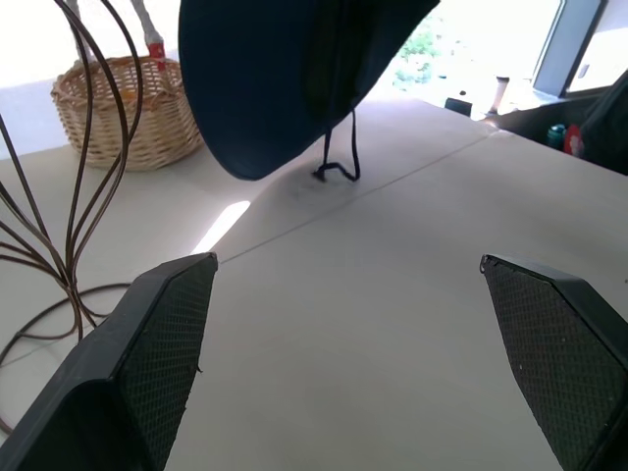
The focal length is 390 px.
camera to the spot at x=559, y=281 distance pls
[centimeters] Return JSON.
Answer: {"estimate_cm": 7.6}
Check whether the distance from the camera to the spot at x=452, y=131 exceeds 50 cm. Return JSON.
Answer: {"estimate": true}
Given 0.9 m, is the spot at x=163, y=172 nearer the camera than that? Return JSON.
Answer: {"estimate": true}
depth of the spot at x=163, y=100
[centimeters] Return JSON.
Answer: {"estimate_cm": 52.9}
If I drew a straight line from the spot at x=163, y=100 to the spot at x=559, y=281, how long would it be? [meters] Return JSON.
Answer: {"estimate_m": 0.554}
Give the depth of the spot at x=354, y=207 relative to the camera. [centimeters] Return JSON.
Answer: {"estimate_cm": 50.8}
